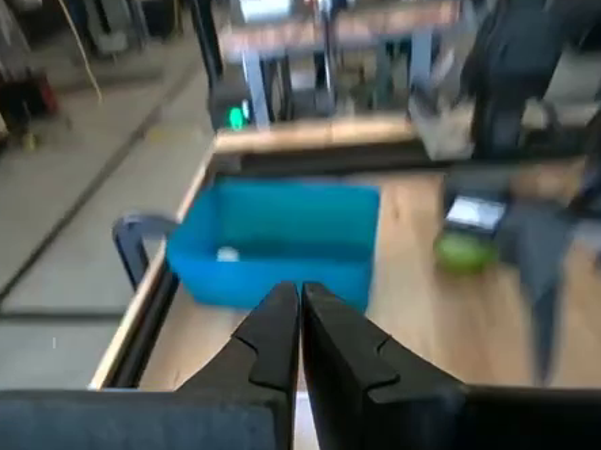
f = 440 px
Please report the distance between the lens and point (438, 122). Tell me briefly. Roughly 64 centimeters.
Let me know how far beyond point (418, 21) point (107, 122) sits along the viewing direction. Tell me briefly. Approximately 215 centimeters.
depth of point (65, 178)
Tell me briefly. Looks like 283 centimeters.
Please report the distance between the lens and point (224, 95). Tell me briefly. I'd estimate 213 centimeters.
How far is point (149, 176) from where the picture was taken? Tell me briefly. Around 267 centimeters.
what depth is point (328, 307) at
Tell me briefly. I'd say 9 centimeters.
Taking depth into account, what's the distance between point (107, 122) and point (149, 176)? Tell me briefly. Close to 130 centimeters.
